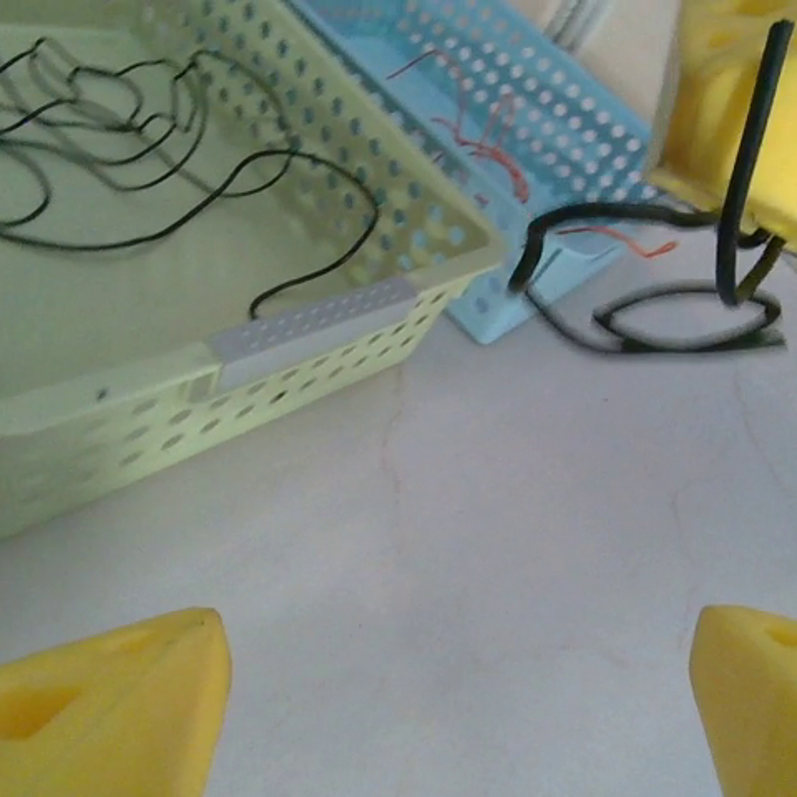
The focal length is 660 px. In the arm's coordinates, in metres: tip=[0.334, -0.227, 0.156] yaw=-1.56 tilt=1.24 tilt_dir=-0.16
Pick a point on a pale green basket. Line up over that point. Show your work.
Pale green basket: pixel (22, 364)
Going straight down, the gripper lands: below the picture
Offset right in the picture ≈ -0.111 m
Offset up in the picture ≈ 0.128 m
Picture right, in the arm's axes = (cos(yaw), sin(yaw)) = (cos(-1.56), sin(-1.56)) = (0.011, -1.000)
Picture up, in the arm's axes = (-sin(yaw), cos(yaw)) = (1.000, 0.011)
Move = offset right · picture right + offset up · picture up = -0.111 · (0.011, -1.000) + 0.128 · (1.000, 0.011) = (0.127, 0.112) m
New position = tip + move = (0.334, -0.227) + (0.127, 0.112) = (0.461, -0.115) m
Length of the move = √(0.127² + 0.112²) = 0.169 m
Lined up before the move (within 0.02 m)? 0.169 ≥ 0.02, so no
